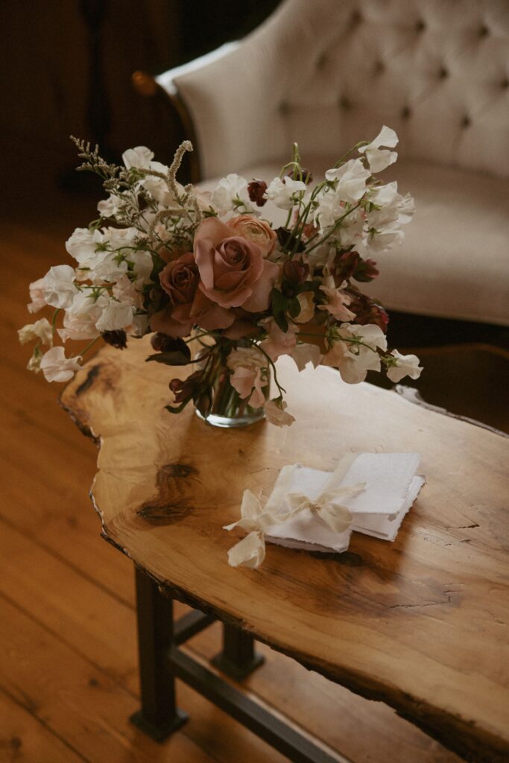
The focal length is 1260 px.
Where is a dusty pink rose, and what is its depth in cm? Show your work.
Position in the image: (232, 268)
Endpoints: (199, 226), (264, 309)
Span in the image = √((264 - 199)² + (309 - 226)²) = 105 px
True span ≈ 11.2 cm
Depth = focal length · true span / span in the image = 1260 · 11.2 / 105 = 134.4 cm
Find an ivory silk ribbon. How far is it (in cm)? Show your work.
Position in the image: (296, 505)
Endpoints: (229, 551), (364, 488)
Span in the image = √((364 - 229)² + (551 - 488)²) = 149 px
True span ≈ 15.9 cm
Depth = focal length · true span / span in the image = 1260 · 15.9 / 149 = 134.5 cm
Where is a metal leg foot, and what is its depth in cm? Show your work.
Position in the image: (156, 662)
Endpoints: (147, 575), (160, 740)
Span in the image = √((160 - 147)² + (740 - 575)²) = 166 px
True span ≈ 21.1 cm
Depth = focal length · true span / span in the image = 1260 · 21.1 / 166 = 160.2 cm
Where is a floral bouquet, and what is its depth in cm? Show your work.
Position in the image: (229, 276)
Endpoints: (31, 297), (401, 240)
Span in the image = √((401 - 31)² + (297 - 240)²) = 374 px
True span ≈ 41.3 cm
Depth = focal length · true span / span in the image = 1260 · 41.3 / 374 = 139.1 cm
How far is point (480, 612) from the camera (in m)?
1.283
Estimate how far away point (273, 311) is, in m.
1.371
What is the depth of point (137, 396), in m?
1.609
